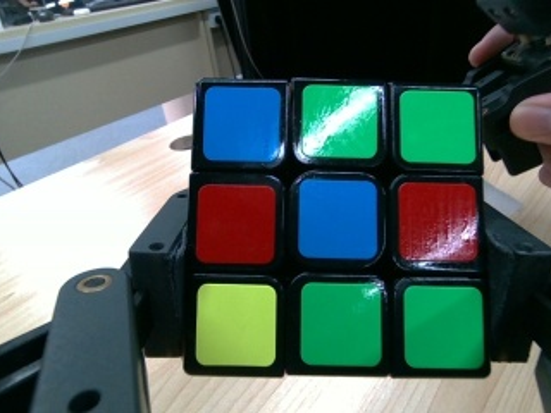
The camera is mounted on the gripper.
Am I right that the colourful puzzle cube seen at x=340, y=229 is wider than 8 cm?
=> nope
